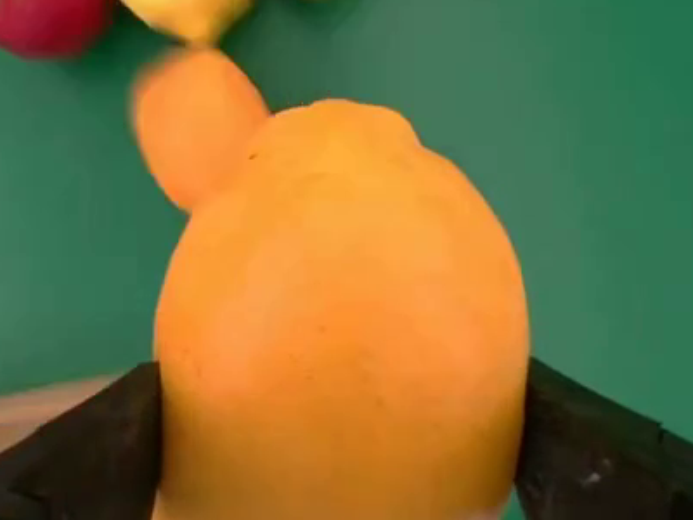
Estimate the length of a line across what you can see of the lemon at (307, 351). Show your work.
Actual size ≈ 6.0 cm
Endpoints: (156, 350), (527, 354)
Size in pixels = sqrt((527 - 156)^2 + (354 - 350)^2) = 371 px
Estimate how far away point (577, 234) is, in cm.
26.7
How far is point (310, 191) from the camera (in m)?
0.087
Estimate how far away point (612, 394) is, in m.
0.275
